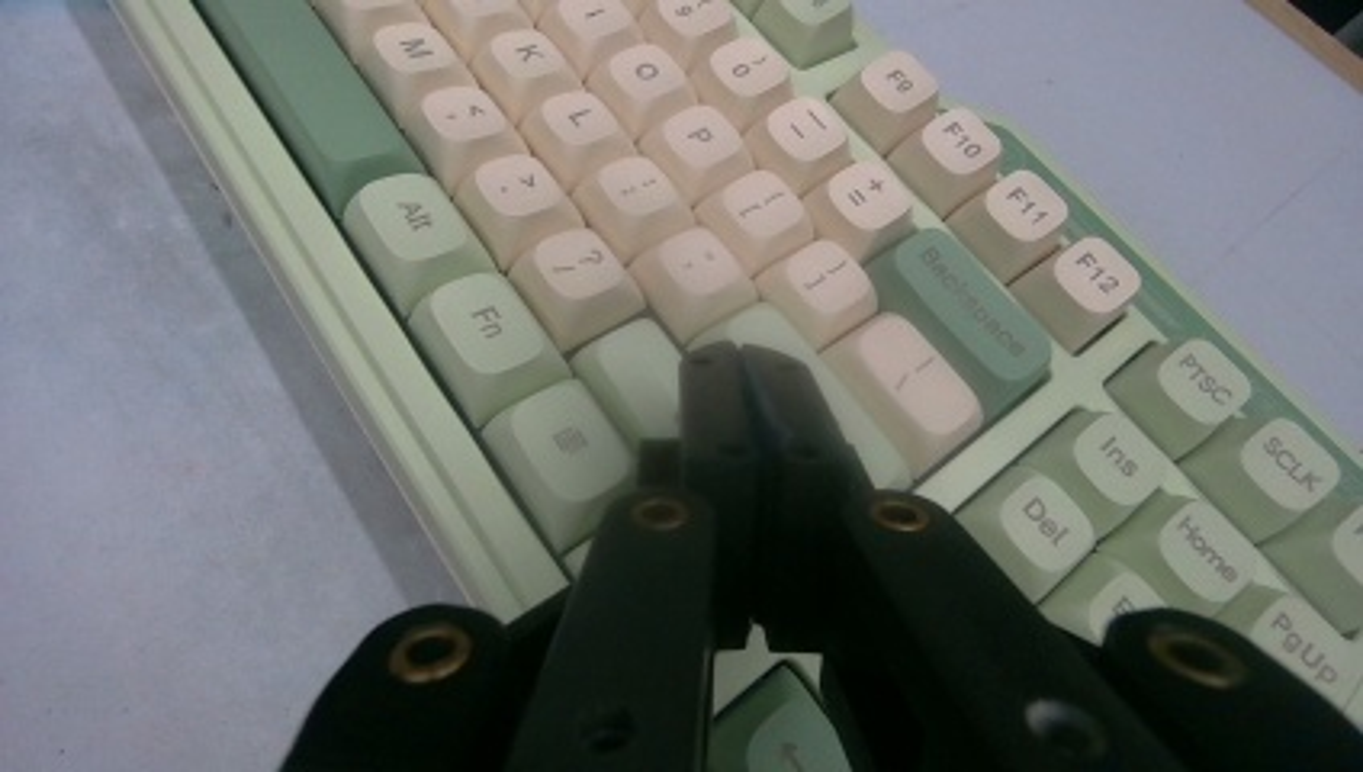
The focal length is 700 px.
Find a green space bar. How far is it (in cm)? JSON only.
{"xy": [332, 123], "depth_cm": 12.1}
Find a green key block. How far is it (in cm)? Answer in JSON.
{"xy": [933, 284], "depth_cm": 12.7}
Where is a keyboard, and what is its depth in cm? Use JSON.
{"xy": [570, 188], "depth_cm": 12.9}
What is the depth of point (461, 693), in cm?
5.5
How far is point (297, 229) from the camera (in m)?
0.118
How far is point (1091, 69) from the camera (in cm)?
24.5
